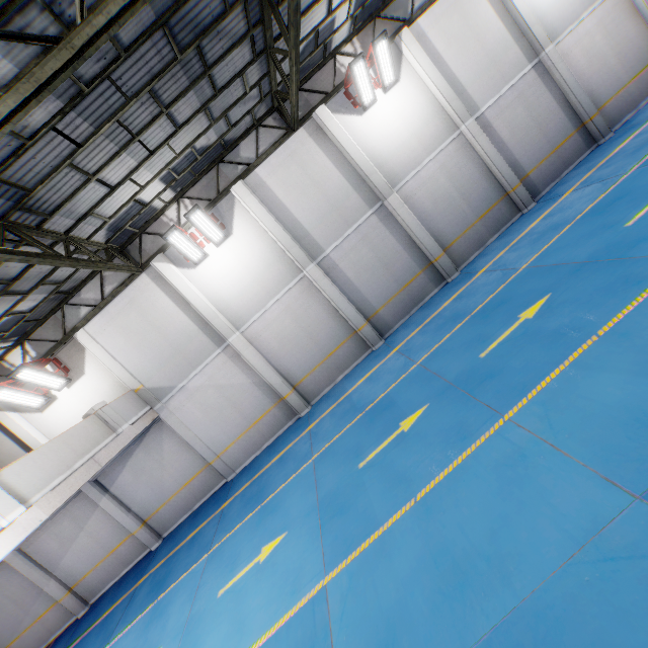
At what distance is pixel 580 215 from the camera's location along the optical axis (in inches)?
359

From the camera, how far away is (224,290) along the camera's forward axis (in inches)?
478

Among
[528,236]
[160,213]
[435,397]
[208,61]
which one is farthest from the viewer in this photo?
[160,213]

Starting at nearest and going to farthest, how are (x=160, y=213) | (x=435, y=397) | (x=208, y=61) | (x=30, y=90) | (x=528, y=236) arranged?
(x=30, y=90)
(x=435, y=397)
(x=208, y=61)
(x=528, y=236)
(x=160, y=213)

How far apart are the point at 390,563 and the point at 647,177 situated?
1064cm

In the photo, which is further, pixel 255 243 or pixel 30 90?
pixel 255 243

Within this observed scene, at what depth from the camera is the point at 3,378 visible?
11.8 m

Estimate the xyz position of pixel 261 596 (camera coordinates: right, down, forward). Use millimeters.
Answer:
(-1183, 5185, 6156)

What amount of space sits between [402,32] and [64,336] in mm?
16301

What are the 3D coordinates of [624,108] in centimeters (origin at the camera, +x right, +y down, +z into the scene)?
(1179, -845, 1273)

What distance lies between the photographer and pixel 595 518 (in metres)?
3.38

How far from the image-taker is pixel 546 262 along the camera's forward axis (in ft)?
27.6

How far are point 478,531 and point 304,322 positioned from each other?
9.21 m

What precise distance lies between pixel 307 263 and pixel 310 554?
350 inches

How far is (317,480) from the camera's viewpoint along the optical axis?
26.4ft

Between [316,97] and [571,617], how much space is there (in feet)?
46.6

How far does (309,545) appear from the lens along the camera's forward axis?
6340 millimetres

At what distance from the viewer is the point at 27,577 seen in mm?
12617

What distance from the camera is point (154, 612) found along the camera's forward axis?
8773 millimetres

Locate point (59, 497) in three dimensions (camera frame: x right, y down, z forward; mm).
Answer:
(-5944, 3898, 7273)

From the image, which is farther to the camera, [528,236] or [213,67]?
[528,236]

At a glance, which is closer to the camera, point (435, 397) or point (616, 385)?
point (616, 385)

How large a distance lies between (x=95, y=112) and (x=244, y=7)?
4.02 m
